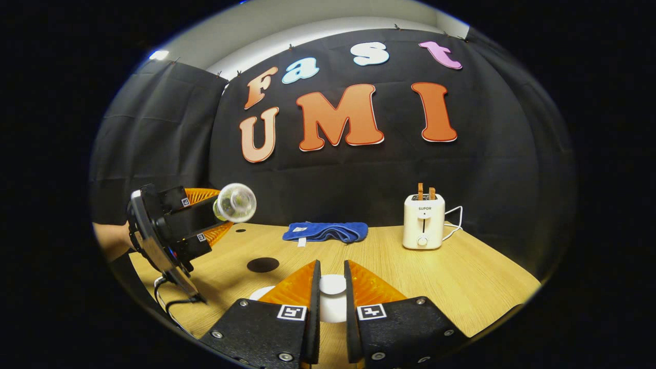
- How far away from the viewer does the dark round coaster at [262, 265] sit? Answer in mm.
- 391 millimetres.
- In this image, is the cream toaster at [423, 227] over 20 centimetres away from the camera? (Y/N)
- Y.
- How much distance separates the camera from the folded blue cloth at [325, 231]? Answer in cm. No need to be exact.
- 56 centimetres.
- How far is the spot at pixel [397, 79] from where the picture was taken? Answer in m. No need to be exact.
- 0.47 metres.
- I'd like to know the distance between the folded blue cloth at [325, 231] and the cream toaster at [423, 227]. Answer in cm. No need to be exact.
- 33 centimetres.
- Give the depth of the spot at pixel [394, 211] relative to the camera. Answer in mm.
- 571 millimetres.
